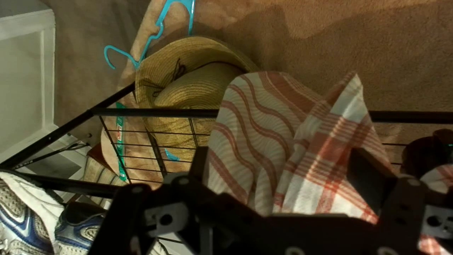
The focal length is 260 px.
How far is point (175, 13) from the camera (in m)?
0.457
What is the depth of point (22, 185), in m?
0.266
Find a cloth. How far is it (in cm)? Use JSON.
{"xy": [288, 131], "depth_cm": 26.3}
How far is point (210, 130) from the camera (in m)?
0.436
